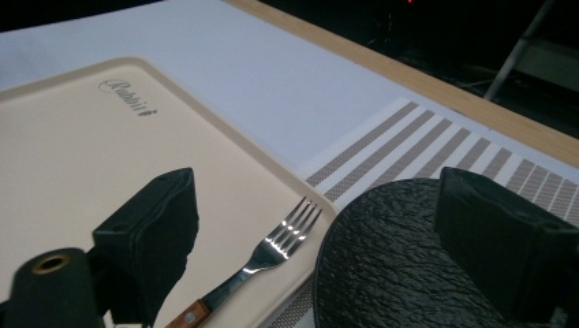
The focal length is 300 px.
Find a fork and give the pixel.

(273, 249)

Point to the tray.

(67, 137)

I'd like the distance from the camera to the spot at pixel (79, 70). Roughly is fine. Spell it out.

thirty-seven centimetres

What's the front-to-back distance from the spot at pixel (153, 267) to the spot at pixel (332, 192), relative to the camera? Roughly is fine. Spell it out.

twenty centimetres

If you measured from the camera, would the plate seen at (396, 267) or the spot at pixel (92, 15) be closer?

the plate seen at (396, 267)

